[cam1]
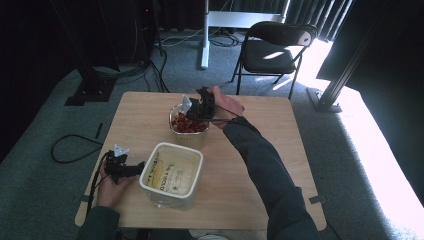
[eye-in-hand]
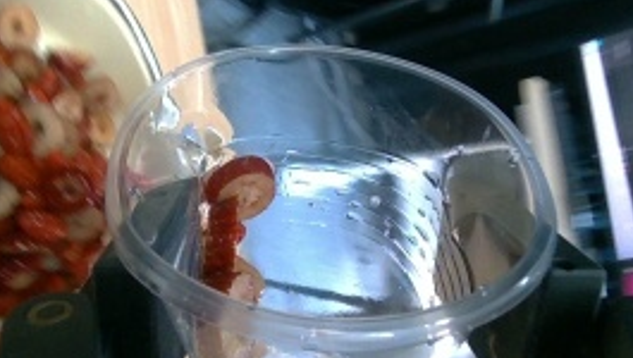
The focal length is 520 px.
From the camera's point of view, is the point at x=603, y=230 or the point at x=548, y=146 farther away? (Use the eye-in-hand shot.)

The point at x=603, y=230 is the farther one.

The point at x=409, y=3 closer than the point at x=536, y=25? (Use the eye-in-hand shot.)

Yes

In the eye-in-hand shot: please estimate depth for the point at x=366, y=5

Estimated at 1.46m.

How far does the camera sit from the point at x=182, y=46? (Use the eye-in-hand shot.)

Estimated at 0.41m.

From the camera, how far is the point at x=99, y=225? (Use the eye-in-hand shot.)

It's about 0.15m away.

